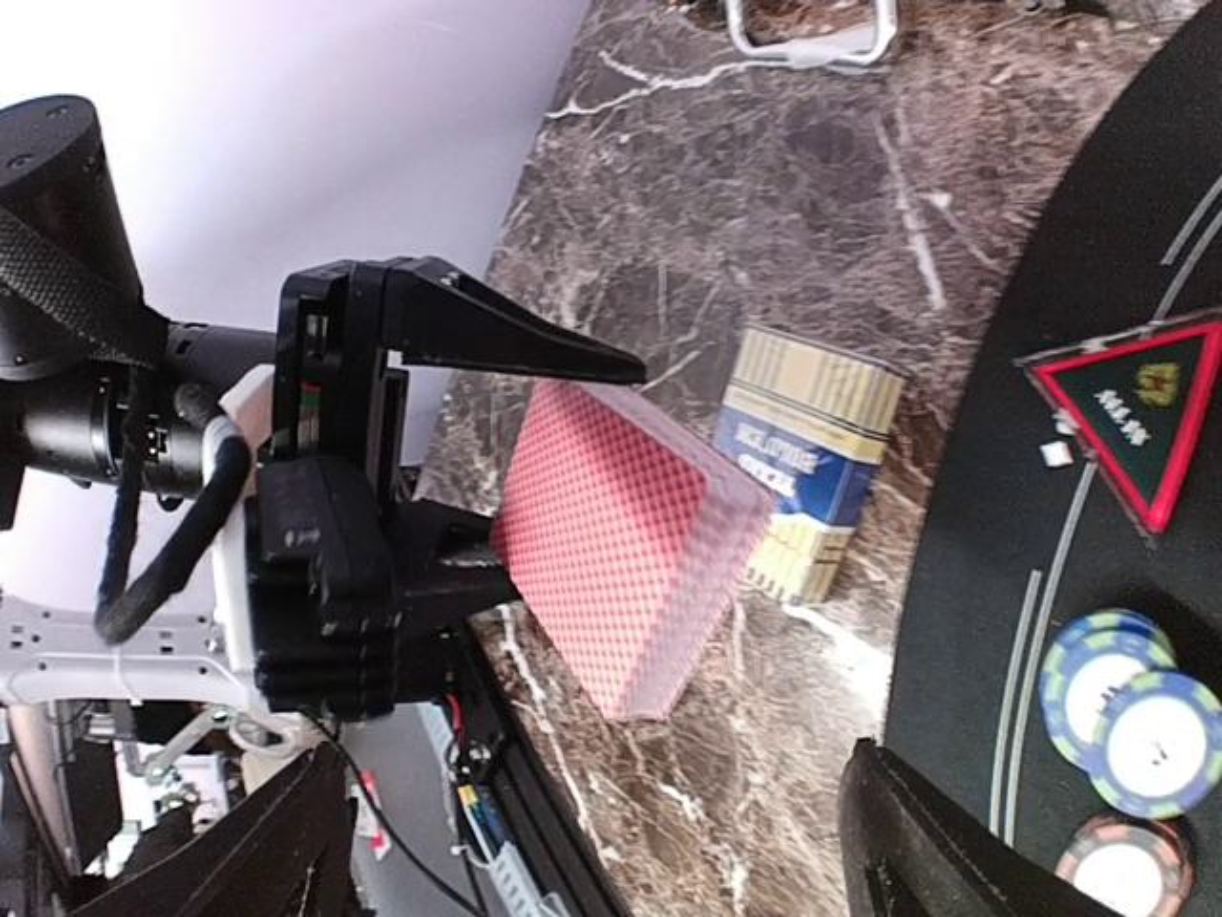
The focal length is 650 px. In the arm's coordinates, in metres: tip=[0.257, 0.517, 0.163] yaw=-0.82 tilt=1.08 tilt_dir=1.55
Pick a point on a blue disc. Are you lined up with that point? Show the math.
Blue disc: pixel (1104, 660)
Spot straight below the gripper: (965, 678)
Error right in the picture ~ 0.050 m
Error up in the picture ~ 0.007 m
Picture right, in the arm's axes = (cos(yaw), sin(yaw)) = (cos(-0.82), sin(-0.82)) = (0.682, -0.731)
Picture up, in the arm's axes = (-sin(yaw), cos(yaw)) = (0.731, 0.682)
Move = error right * picture right + error up * picture up = 0.050 * (0.682, -0.731) + 0.007 * (0.731, 0.682) = (0.039, -0.032) m
Target = tip + move = (0.257, 0.517) + (0.039, -0.032) = (0.296, 0.485) m
Length of the move = sqrt(0.039**2 + (-0.032)**2) = 0.050 m
Lined up (within 0.02 m)? 0.050 >= 0.02, so no
